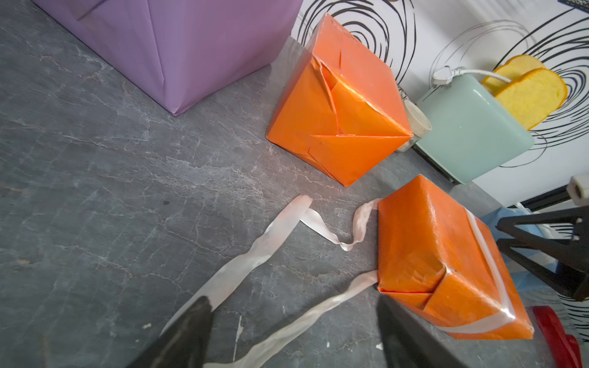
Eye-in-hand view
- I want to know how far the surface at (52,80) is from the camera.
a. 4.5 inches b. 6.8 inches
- b
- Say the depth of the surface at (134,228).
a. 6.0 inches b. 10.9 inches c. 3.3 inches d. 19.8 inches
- a
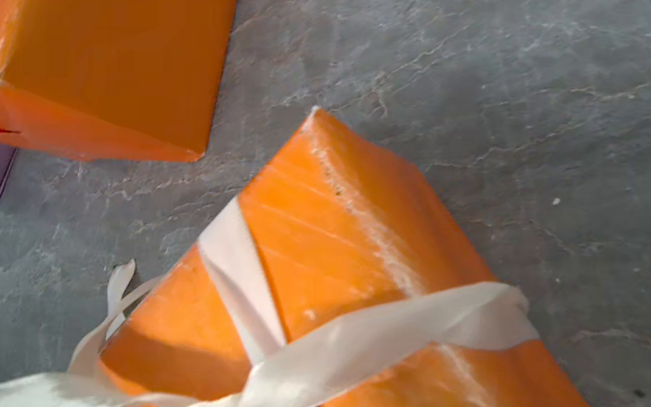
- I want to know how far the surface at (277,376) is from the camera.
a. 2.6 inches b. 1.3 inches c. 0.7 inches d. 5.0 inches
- d
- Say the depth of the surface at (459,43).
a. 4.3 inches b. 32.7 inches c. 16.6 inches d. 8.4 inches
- d
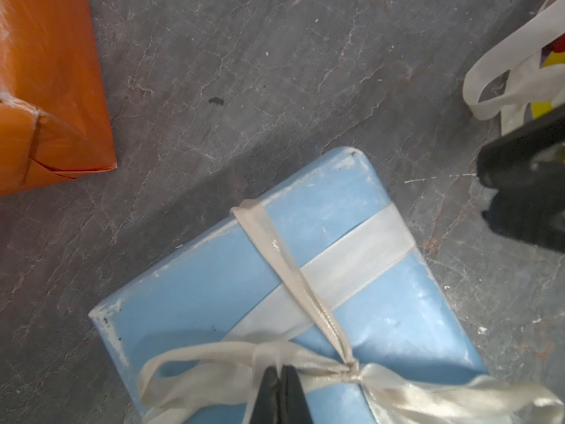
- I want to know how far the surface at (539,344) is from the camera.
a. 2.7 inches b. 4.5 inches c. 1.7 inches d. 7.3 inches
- d
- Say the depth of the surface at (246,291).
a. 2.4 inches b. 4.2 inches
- b
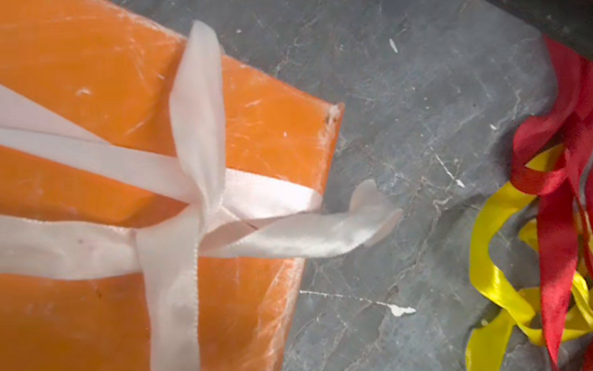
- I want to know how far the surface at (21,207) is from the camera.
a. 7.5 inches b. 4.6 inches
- b
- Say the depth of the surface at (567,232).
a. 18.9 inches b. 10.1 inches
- b
